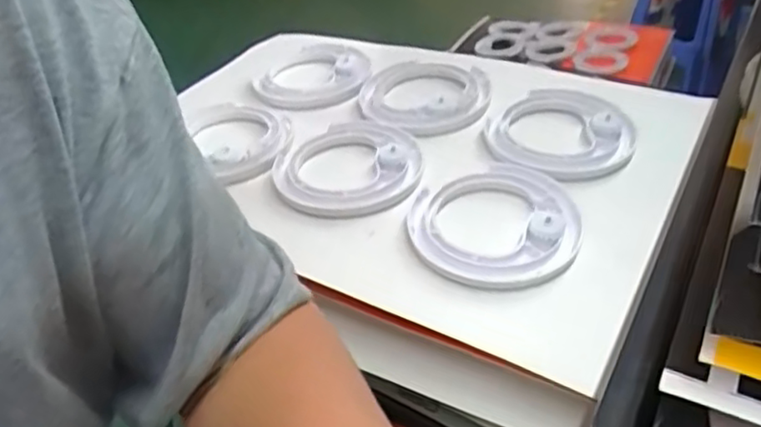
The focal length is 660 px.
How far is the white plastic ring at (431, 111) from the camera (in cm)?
67.4
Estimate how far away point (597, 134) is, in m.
0.584
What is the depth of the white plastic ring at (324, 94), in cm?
72.9
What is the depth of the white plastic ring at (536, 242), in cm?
52.0
